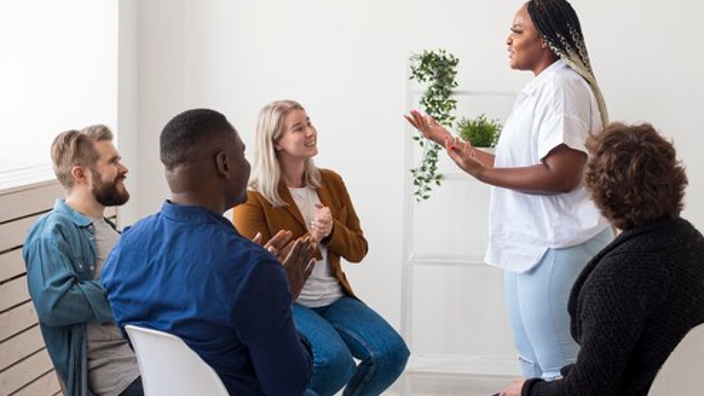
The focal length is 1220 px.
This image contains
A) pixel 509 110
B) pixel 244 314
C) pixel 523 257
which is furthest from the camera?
pixel 509 110

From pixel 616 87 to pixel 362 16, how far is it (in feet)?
3.55

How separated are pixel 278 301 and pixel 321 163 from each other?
9.07ft

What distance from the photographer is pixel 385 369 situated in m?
3.81

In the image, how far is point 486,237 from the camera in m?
5.10

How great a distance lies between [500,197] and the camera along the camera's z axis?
3.52 m

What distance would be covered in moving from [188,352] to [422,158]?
270cm

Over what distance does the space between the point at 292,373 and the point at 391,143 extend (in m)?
2.77

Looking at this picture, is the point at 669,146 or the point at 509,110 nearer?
the point at 669,146

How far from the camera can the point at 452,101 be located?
4.72 metres

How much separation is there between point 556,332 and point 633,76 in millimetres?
2106

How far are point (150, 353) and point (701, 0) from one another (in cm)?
325

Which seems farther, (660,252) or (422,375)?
(422,375)

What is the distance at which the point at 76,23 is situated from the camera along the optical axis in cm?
475

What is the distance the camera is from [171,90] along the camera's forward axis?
17.1 feet

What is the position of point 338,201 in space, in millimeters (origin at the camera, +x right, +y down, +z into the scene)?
(-45, 12, 4058)

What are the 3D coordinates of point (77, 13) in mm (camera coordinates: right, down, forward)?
(-1070, -720, 4753)

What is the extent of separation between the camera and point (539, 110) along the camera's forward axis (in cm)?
338

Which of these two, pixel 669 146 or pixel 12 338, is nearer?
pixel 669 146

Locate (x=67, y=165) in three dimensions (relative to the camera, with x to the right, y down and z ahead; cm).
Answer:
(-82, -9, 353)

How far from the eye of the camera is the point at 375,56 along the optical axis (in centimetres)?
509

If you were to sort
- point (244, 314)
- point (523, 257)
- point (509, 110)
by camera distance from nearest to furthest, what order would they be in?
point (244, 314)
point (523, 257)
point (509, 110)

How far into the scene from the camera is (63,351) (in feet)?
11.0
